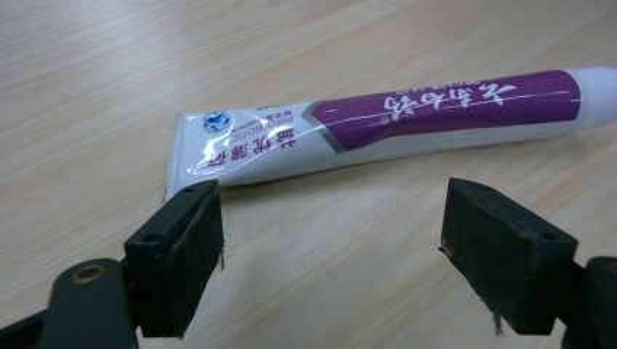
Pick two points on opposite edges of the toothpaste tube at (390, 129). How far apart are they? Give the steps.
Actual size ≈ 2.9 cm
Edges: (384, 94), (395, 157)
Size in the image = √((395 - 384)² + (157 - 94)²) = 64 px
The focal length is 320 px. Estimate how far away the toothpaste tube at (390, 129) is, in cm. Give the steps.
Distance = focal length × actual size / size in the image = 320 × 2.9 / 64 = 14.5 cm
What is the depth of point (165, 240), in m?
0.065
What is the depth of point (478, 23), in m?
0.203
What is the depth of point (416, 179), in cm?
14.5
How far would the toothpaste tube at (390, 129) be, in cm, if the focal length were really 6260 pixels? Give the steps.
Distance = focal length × actual size / size in the image = 6260 × 2.9 / 64 = 283.7 cm
